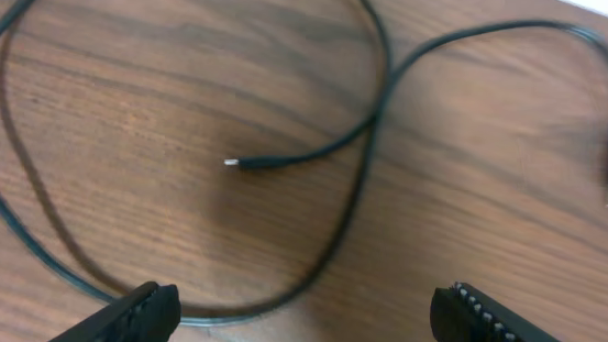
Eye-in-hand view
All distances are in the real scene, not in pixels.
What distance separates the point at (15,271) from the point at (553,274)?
27.3 cm

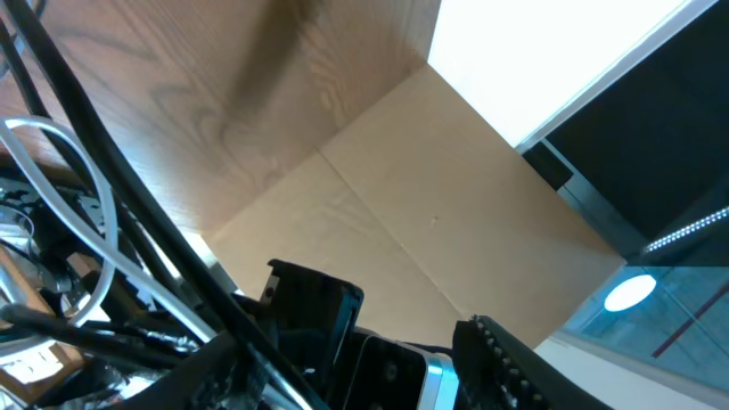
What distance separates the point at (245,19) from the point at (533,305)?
90.3 cm

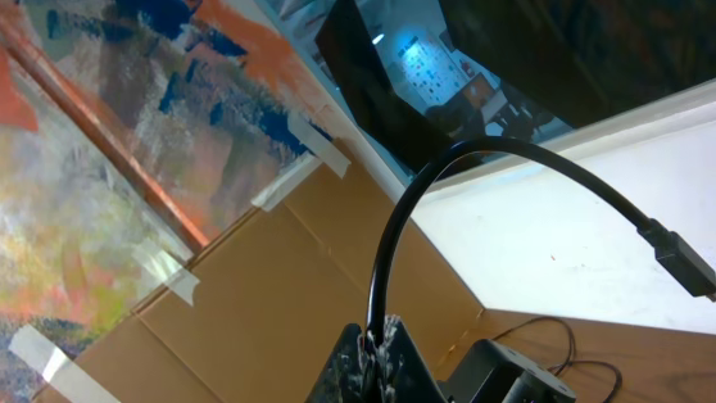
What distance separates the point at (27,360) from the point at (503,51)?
110.4 cm

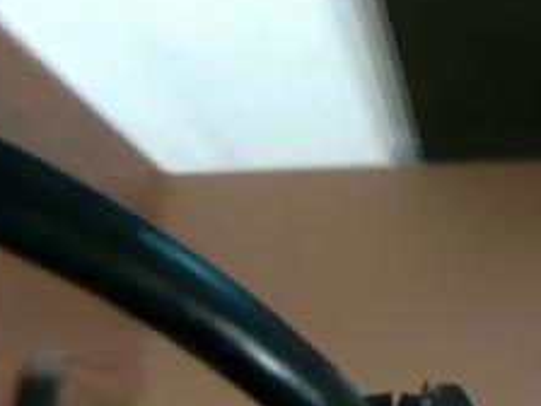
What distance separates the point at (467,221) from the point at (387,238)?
11.6 cm

